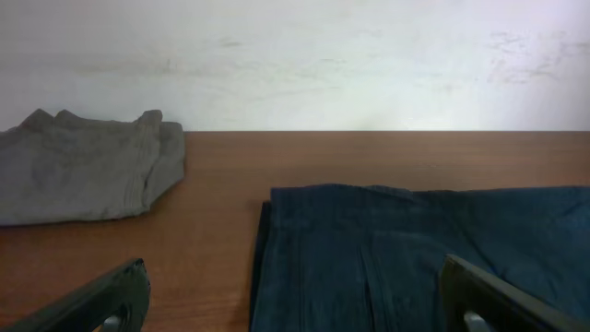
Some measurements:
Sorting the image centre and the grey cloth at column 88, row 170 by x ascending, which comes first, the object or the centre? the object
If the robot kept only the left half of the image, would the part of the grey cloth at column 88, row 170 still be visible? yes
